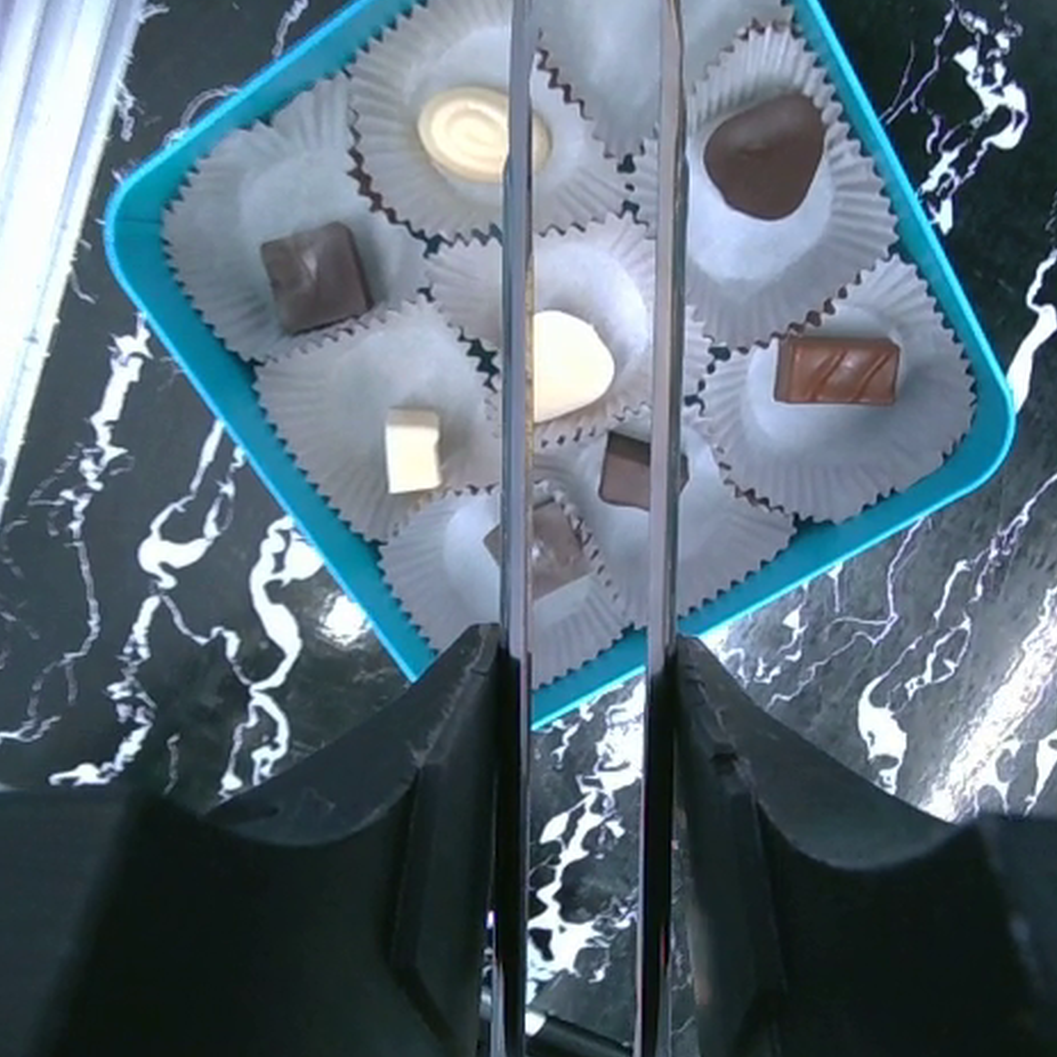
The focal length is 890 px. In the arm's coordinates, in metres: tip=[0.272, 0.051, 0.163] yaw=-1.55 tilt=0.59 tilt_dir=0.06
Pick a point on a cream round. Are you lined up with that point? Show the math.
Cream round: pixel (471, 131)
Going straight down, the gripper lands at: (607, 485)
Offset right in the image ≈ -0.039 m
Offset up in the image ≈ 0.100 m
Image right, in the arm's axes = (cos(yaw), sin(yaw)) = (cos(-1.55), sin(-1.55)) = (0.021, -1.000)
Image up, in the arm's axes = (-sin(yaw), cos(yaw)) = (1.000, 0.021)
Move = offset right × image right + offset up × image up = -0.039 × (0.021, -1.000) + 0.100 × (1.000, 0.021) = (0.099, 0.041) m
New position = tip + move = (0.272, 0.051) + (0.099, 0.041) = (0.371, 0.092) m
Distance to move = √(0.099² + 0.041²) = 0.107 m
Lined up (within 0.02 m)? 0.107 ≥ 0.02, so no
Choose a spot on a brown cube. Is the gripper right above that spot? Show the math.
Brown cube: pixel (313, 275)
Going straight down, the gripper lands at: (607, 485)
Offset right in the image ≈ -0.087 m
Offset up in the image ≈ 0.062 m
Image right, in the arm's axes = (cos(yaw), sin(yaw)) = (cos(-1.55), sin(-1.55)) = (0.021, -1.000)
Image up, in the arm's axes = (-sin(yaw), cos(yaw)) = (1.000, 0.021)
Move = offset right × image right + offset up × image up = -0.087 × (0.021, -1.000) + 0.062 × (1.000, 0.021) = (0.060, 0.088) m
New position = tip + move = (0.272, 0.051) + (0.060, 0.088) = (0.332, 0.139) m
Distance to move = √(0.060² + 0.088²) = 0.107 m
Lined up (within 0.02 m)? 0.107 ≥ 0.02, so no
